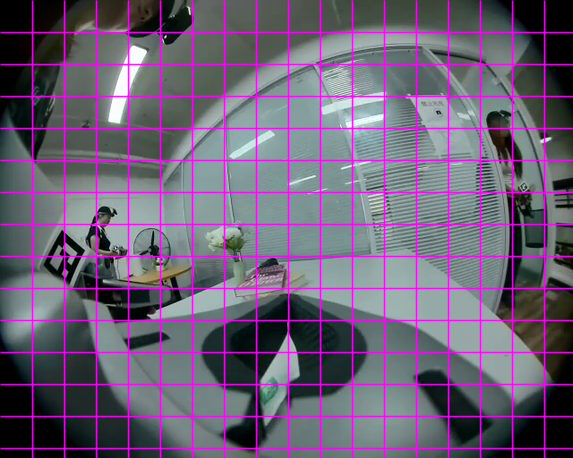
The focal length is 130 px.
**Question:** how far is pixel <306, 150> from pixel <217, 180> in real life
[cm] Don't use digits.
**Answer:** one hundred one centimetres

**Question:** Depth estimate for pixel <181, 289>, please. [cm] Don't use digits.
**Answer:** two hundred twelve centimetres

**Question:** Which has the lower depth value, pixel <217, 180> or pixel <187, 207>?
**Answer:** pixel <217, 180>

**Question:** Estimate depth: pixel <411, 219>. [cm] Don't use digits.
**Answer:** sixty-three centimetres

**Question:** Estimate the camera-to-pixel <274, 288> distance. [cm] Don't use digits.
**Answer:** forty centimetres

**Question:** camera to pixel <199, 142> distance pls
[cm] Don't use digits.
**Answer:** one hundred fifty centimetres

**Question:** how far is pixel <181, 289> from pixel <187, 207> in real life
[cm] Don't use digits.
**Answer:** one hundred sixty-nine centimetres

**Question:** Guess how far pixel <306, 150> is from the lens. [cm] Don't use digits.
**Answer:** eighty-seven centimetres

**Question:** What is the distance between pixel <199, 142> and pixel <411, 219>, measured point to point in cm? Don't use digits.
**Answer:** two hundred forty-five centimetres

